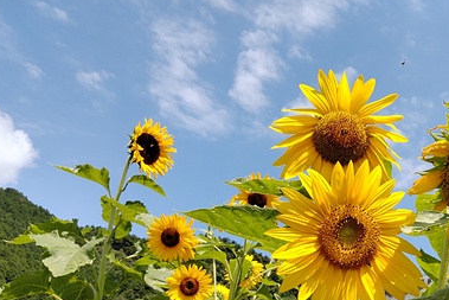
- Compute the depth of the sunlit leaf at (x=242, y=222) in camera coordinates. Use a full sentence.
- Seen from the camera, the sunlit leaf at (x=242, y=222) lies at a depth of 123.4 centimeters.
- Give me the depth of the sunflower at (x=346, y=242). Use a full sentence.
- The sunflower at (x=346, y=242) has a depth from the camera of 117.3 centimeters.
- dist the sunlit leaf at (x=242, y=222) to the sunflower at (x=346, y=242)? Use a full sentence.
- The real-world distance between the sunlit leaf at (x=242, y=222) and the sunflower at (x=346, y=242) is approximately 16.6 centimeters.
